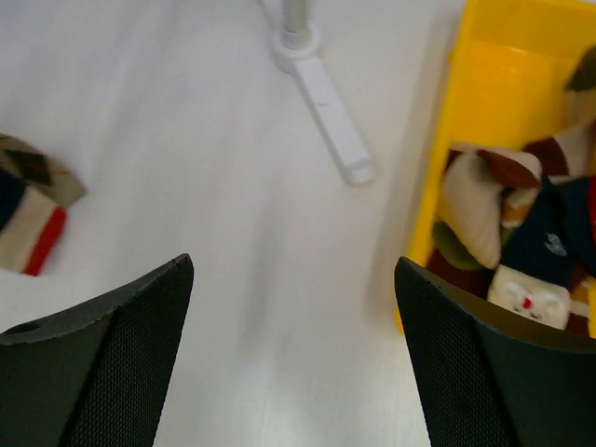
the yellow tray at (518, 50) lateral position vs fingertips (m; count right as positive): +0.25
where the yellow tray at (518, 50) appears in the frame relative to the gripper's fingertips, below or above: above
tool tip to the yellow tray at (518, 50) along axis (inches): 13
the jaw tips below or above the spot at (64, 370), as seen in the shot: above
